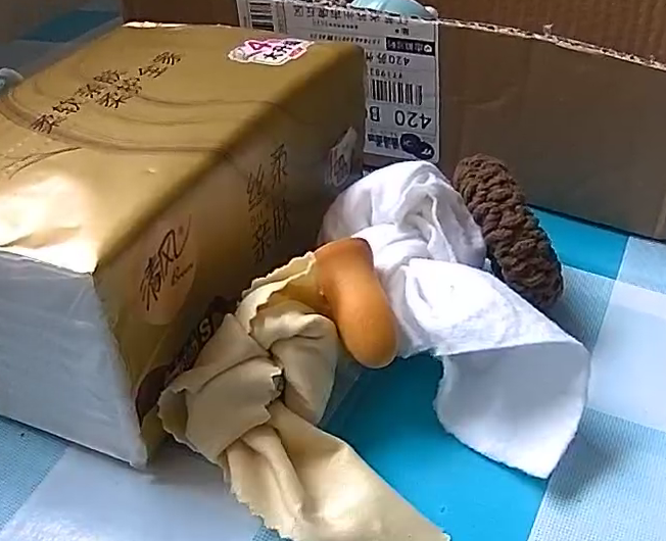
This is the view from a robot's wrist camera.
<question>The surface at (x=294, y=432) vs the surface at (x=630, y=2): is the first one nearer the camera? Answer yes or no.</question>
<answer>yes</answer>
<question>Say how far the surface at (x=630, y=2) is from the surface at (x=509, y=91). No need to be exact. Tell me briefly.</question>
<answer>Looks like 132 mm.</answer>
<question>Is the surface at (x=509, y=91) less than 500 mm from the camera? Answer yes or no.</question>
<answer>yes</answer>
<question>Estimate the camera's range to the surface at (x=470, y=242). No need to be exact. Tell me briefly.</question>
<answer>Maybe 201 mm.</answer>
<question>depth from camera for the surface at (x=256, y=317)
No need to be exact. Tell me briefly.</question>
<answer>Estimated at 166 mm.</answer>
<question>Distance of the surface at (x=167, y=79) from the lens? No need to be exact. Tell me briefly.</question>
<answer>Maybe 207 mm.</answer>
